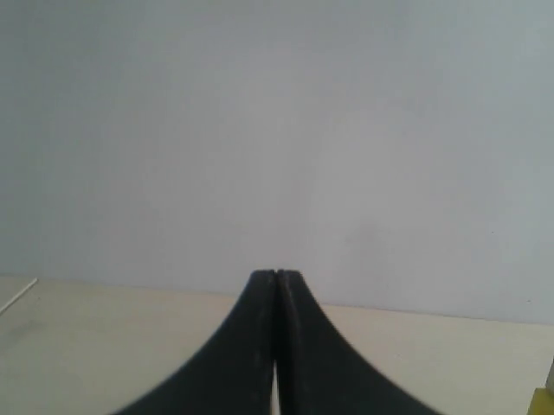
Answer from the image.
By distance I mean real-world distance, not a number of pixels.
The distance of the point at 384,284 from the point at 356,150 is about 25 cm.
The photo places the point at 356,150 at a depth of 68 cm.
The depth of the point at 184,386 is 6 cm.
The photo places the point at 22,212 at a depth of 70 cm.
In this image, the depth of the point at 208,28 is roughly 63 cm.
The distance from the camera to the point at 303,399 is 6 cm.
